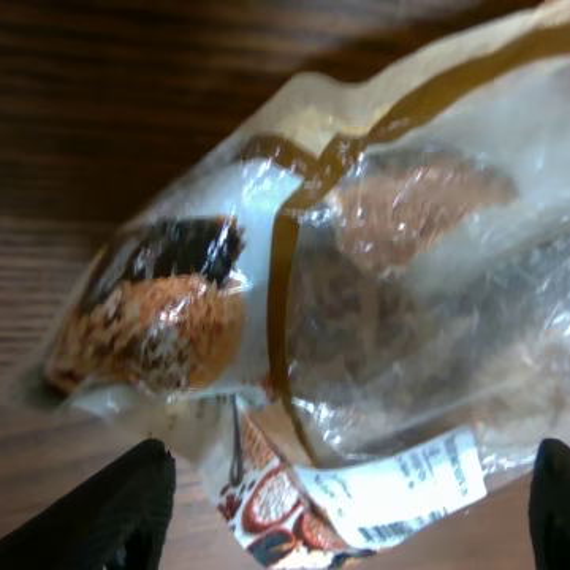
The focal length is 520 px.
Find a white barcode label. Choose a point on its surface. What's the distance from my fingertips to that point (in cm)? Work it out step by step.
Where the fingertips would meet: pixel (338, 468), depth ~ 9.5 cm
White barcode label: pixel (382, 497), depth ~ 11.7 cm
Ahead = object depth - fingertip depth = 11.7 - 9.5 = 2.2 cm
Right of the fingertips ~ 1.0 cm
Down from the fingertips ~ 1.5 cm
Straight-line distance = sqrt(ahead**2 + right**2 + down**2) = sqrt(2.2**2 + 1.0**2 + 1.5**2) = 2.8 cm
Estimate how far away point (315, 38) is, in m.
0.088
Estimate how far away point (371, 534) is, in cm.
13.0
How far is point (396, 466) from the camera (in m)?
0.112
